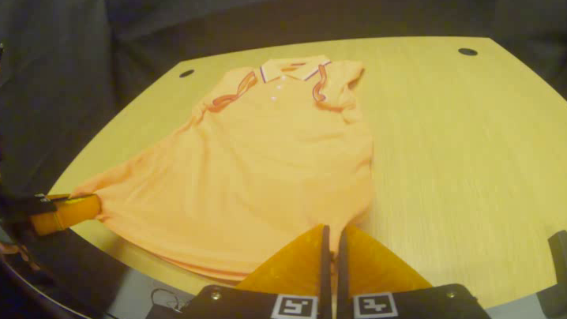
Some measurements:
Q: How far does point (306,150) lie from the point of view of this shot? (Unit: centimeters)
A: Approximately 36.4 centimetres.
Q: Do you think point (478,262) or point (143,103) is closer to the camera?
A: Point (478,262), it seems.
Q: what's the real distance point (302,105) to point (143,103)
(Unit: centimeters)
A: ~52.6 centimetres
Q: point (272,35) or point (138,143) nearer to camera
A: Point (138,143) is nearer.
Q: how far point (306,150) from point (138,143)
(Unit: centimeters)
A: About 38.3 centimetres apart.
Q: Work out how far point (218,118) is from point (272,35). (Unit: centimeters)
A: Approximately 43.3 centimetres.
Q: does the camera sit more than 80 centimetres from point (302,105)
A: No.
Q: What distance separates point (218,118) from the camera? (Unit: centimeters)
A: 48.6 centimetres from the camera.
